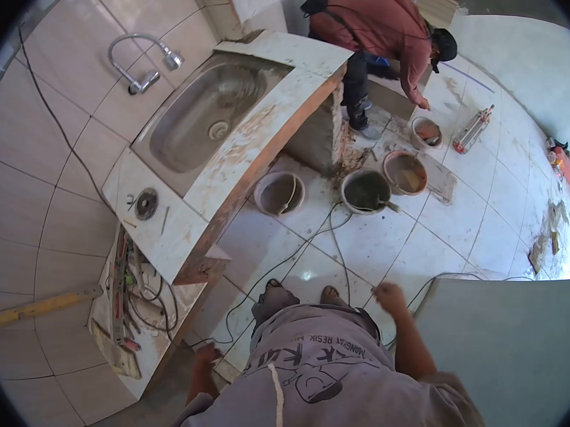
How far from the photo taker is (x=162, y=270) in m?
0.466

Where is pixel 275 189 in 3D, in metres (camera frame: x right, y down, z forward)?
(-0.061, -0.150, 1.352)

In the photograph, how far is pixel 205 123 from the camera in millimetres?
750

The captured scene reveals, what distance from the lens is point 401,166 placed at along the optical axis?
113.3cm

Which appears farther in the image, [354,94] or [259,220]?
[259,220]

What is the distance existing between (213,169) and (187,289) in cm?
41.7

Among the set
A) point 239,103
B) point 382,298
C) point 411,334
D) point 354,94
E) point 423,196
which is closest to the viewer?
point 411,334

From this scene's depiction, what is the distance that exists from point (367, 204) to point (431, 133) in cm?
74.6

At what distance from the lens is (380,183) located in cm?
112.7

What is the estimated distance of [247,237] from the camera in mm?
1426

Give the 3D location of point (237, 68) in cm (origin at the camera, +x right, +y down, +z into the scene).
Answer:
(-17.7, -53.0, 65.8)

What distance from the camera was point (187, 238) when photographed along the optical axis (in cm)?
47.1

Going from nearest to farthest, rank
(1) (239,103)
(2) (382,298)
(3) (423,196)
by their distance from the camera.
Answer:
(2) (382,298) → (1) (239,103) → (3) (423,196)

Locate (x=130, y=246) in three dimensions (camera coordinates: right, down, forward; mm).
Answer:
(-591, 122, 677)

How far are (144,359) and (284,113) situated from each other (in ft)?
3.435

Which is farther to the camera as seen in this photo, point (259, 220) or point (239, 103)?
point (259, 220)

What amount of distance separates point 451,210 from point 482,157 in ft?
2.281

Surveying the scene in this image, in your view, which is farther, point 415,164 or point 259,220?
point 259,220

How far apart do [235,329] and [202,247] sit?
38.77 inches

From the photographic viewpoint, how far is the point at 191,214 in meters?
0.484

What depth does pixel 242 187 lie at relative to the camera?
53.0cm

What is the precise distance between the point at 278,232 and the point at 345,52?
1082mm

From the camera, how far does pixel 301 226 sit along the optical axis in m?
1.363
